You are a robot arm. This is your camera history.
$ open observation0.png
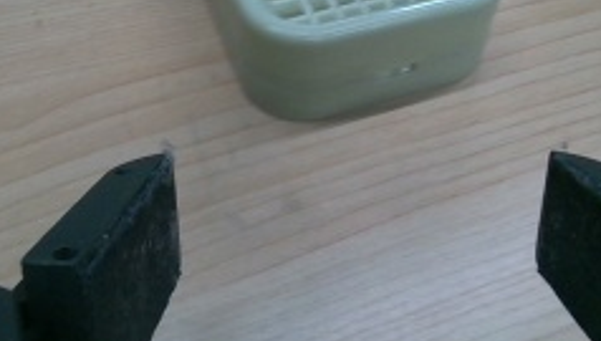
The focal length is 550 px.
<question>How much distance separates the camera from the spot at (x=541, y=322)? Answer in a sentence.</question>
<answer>The spot at (x=541, y=322) sits 14.1 cm from the camera.</answer>
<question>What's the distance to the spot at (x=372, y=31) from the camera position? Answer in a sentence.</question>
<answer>The spot at (x=372, y=31) lies at roughly 15.1 cm from the camera.</answer>
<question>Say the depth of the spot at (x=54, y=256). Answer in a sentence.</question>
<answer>The spot at (x=54, y=256) is at a depth of 6.8 cm.</answer>
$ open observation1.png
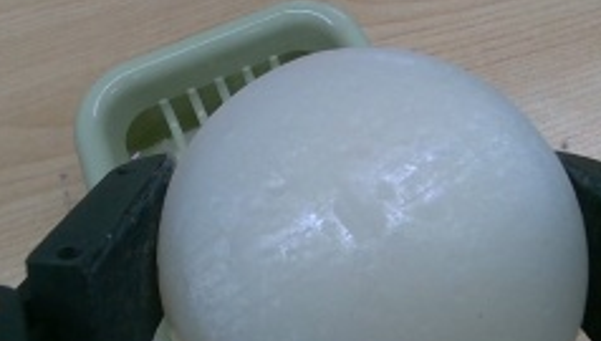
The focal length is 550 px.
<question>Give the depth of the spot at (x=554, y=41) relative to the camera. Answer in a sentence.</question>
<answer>Measured from the camera, the spot at (x=554, y=41) is 18.7 cm away.</answer>
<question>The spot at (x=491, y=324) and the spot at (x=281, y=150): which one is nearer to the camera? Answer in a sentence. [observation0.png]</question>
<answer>Depth-wise, of the spot at (x=491, y=324) and the spot at (x=281, y=150), the nearer is the spot at (x=491, y=324).</answer>
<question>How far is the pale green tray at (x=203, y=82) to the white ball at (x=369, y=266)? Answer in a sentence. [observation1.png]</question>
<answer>Going straight from the pale green tray at (x=203, y=82) to the white ball at (x=369, y=266) covers 10.3 cm.</answer>
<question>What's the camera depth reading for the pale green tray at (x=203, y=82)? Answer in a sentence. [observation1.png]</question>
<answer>Relative to the camera, the pale green tray at (x=203, y=82) sits at a depth of 15.7 cm.</answer>
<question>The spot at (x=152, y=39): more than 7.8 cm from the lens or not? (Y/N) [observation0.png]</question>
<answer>Y</answer>
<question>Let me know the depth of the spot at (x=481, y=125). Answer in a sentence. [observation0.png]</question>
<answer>Judging by eye, the spot at (x=481, y=125) is 17.6 cm from the camera.</answer>
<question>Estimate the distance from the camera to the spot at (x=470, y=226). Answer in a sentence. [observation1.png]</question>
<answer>In camera coordinates, the spot at (x=470, y=226) has a depth of 7.1 cm.</answer>
